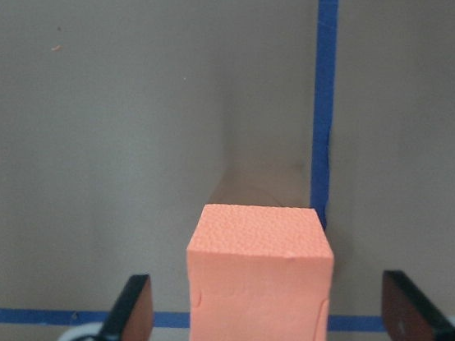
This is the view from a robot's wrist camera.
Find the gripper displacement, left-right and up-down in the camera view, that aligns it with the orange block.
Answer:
Slide 0.2 cm to the left and 1.4 cm up.
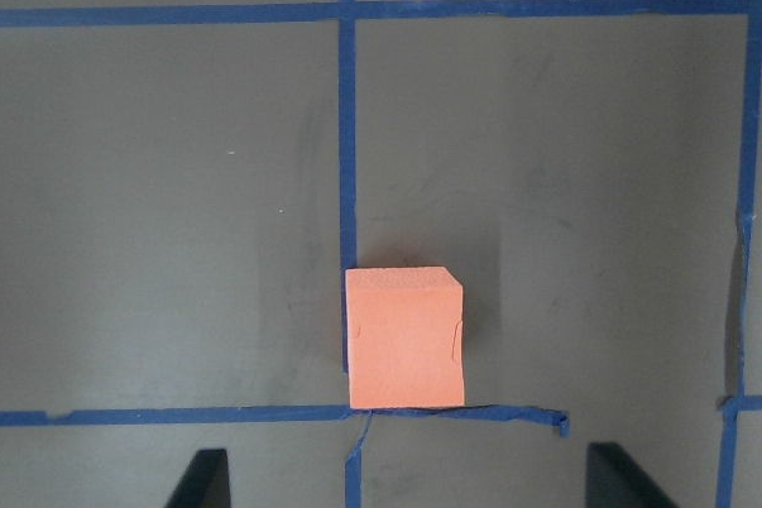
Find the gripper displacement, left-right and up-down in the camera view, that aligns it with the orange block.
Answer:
Slide 0.9 cm to the right and 1.2 cm up.
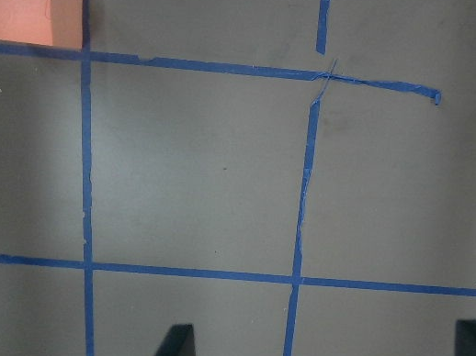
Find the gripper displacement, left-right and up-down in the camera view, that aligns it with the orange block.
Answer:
Slide 23.8 cm to the left and 18.9 cm up.
